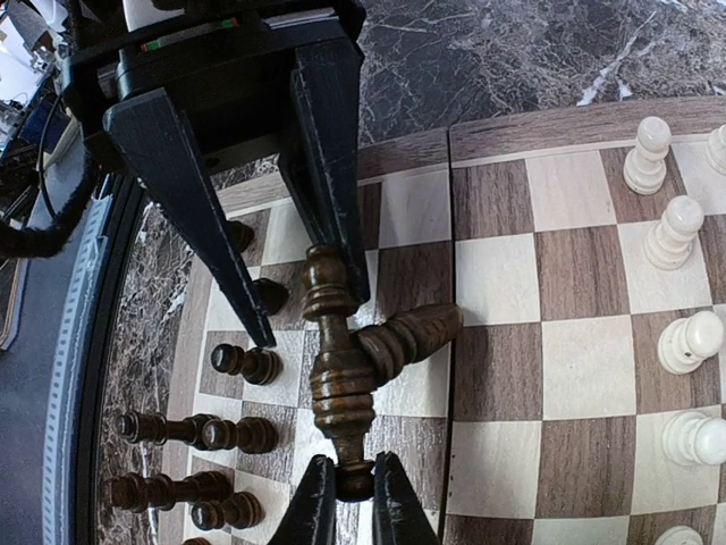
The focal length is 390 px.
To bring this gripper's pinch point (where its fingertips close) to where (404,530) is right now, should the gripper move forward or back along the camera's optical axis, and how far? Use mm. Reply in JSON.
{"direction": "back", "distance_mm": 34}

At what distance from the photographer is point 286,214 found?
179 millimetres

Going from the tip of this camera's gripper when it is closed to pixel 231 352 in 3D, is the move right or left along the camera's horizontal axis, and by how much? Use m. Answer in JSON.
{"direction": "left", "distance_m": 0.044}

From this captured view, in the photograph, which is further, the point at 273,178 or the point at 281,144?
the point at 273,178

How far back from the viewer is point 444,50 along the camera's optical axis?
0.204 meters

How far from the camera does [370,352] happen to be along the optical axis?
97 millimetres

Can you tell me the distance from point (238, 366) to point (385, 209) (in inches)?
3.25

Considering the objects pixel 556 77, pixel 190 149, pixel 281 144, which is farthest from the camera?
pixel 556 77

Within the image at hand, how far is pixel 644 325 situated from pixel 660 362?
0.50 inches

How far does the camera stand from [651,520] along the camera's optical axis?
73mm

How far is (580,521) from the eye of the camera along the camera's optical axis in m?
0.084

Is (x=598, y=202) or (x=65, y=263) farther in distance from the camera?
(x=65, y=263)

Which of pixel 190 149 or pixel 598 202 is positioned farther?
pixel 598 202

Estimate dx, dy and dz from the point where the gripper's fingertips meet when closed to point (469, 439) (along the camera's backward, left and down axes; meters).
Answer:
(-0.016, -0.036, -0.001)

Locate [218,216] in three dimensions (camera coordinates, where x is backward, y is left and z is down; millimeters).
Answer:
(-95, 34, -15)

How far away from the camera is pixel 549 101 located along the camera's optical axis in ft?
0.528

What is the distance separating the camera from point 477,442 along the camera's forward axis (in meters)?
0.108

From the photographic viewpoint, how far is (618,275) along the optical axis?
103mm

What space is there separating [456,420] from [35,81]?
12.280 feet

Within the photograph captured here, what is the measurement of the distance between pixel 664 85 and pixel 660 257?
4.43 inches

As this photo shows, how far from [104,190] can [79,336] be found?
0.593ft

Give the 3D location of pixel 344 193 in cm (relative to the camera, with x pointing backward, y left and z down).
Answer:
(-10.7, 0.2, -2.2)

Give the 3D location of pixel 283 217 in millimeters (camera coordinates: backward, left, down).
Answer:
(-180, 33, -26)

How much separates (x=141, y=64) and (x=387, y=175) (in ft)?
0.343

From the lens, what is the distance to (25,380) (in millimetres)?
347

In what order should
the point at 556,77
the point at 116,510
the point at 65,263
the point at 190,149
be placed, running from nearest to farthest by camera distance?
the point at 190,149 → the point at 556,77 → the point at 116,510 → the point at 65,263

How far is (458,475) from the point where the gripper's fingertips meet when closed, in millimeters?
37
